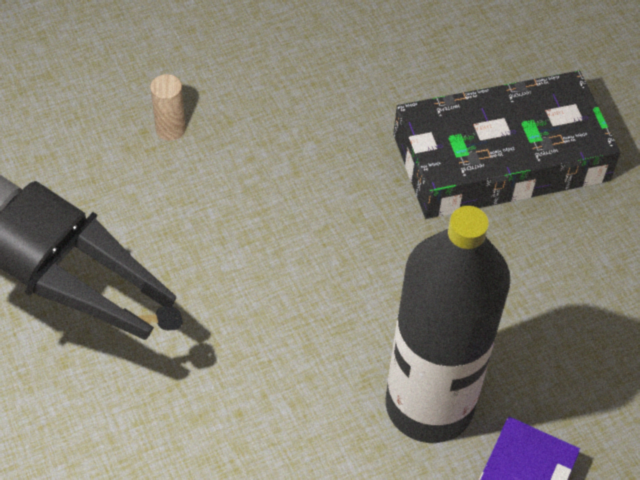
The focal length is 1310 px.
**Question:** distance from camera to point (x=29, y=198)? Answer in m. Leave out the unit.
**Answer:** 1.18

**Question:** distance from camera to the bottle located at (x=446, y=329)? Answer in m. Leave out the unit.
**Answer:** 1.07

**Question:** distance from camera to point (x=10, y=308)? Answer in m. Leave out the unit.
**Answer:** 1.32

